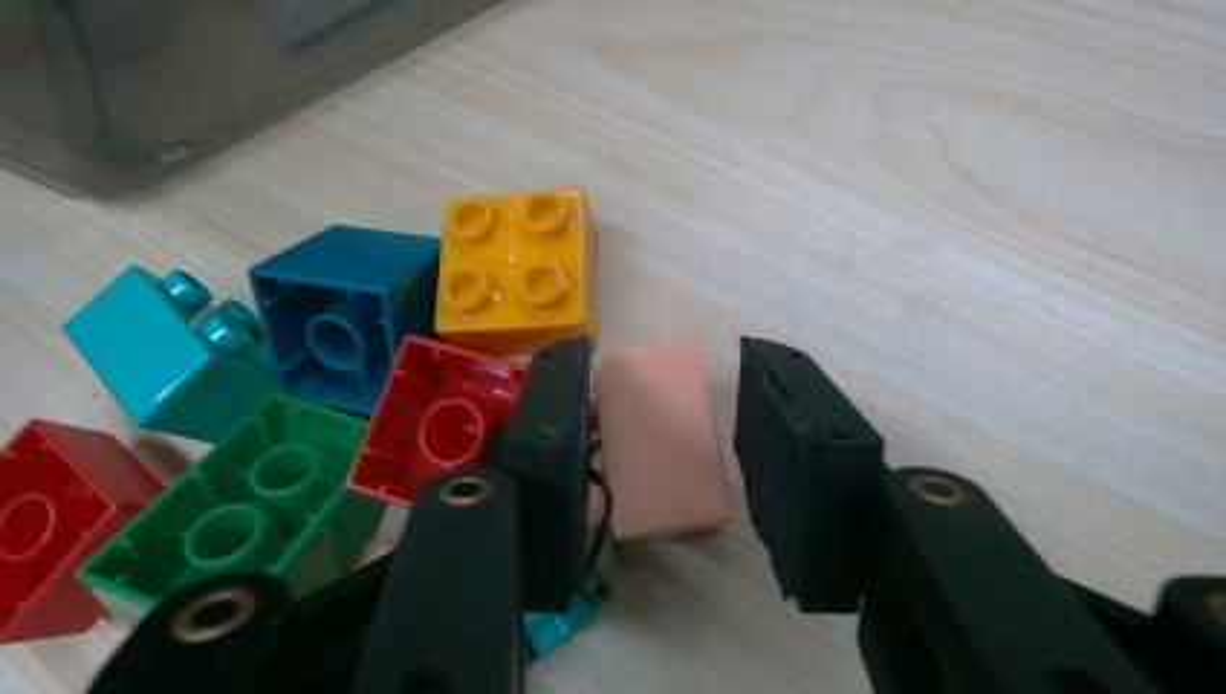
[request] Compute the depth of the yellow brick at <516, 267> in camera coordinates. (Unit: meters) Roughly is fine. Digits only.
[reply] 0.13
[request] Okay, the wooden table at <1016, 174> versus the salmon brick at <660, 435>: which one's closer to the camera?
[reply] salmon brick
